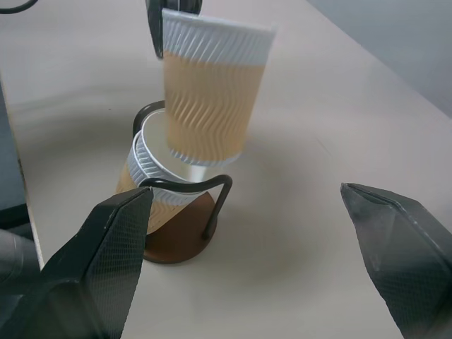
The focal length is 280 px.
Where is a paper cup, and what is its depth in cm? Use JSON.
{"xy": [215, 58], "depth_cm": 14.1}
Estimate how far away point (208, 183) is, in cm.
18.8
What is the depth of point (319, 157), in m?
0.414
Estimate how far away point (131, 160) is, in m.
0.197
